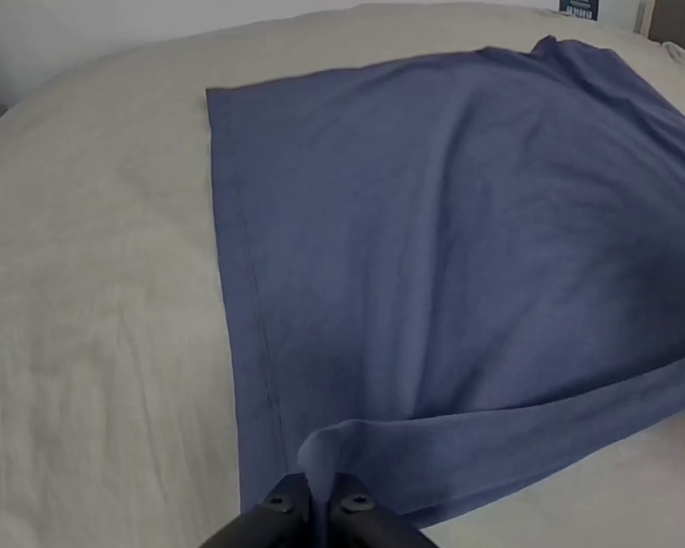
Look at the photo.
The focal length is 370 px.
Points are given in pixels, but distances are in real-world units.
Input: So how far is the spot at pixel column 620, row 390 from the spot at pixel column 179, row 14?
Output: roughly 1178 millimeters
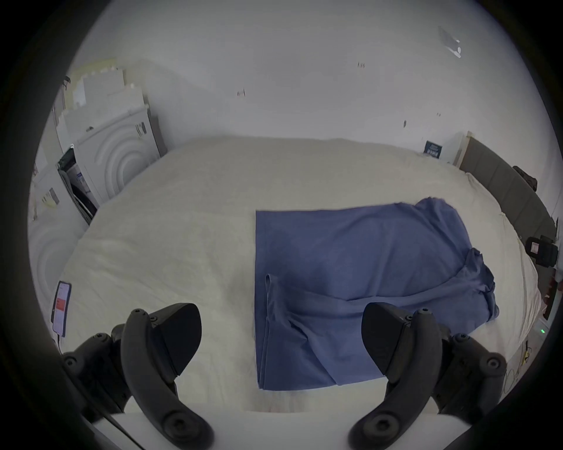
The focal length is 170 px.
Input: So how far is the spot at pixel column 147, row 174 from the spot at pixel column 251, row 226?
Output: roughly 608 millimeters
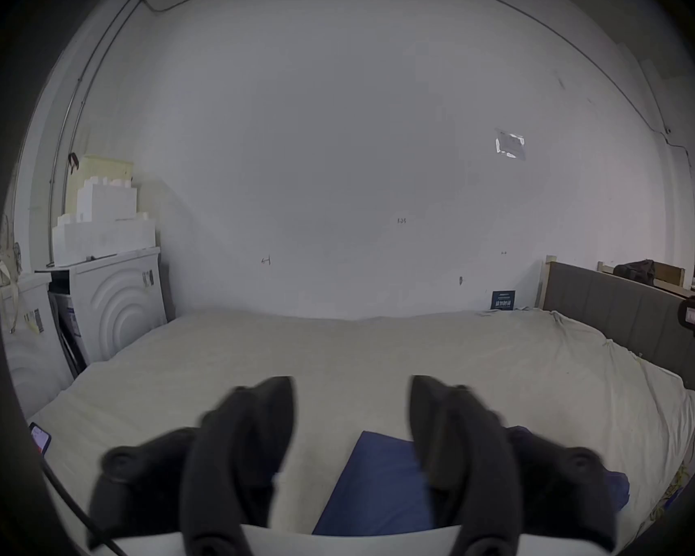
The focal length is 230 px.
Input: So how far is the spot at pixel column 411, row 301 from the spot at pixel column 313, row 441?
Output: roughly 860 millimeters
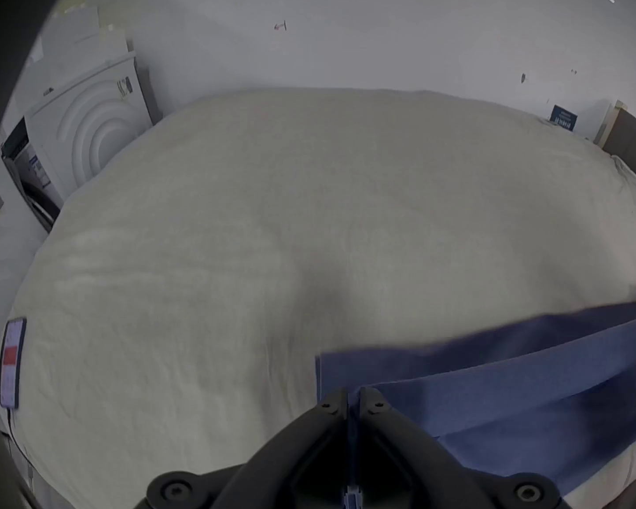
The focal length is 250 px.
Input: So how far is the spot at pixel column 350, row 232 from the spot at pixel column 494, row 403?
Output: roughly 216 millimeters
